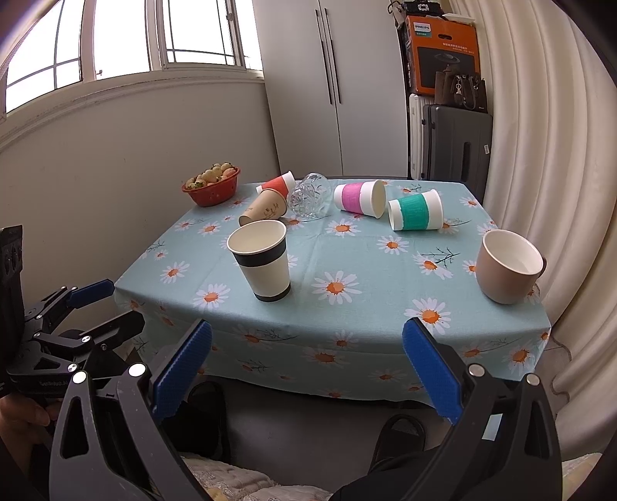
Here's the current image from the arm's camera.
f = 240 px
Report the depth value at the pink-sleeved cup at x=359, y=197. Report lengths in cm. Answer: about 43.5 centimetres
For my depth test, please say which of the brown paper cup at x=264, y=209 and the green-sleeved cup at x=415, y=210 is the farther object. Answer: the brown paper cup
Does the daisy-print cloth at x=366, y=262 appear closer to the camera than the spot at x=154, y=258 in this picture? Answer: yes
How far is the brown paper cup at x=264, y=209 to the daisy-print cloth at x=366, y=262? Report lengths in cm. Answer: about 21.9 centimetres
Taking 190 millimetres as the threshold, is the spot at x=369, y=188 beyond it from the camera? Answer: yes
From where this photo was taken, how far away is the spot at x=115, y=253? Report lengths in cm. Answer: about 62.3 centimetres
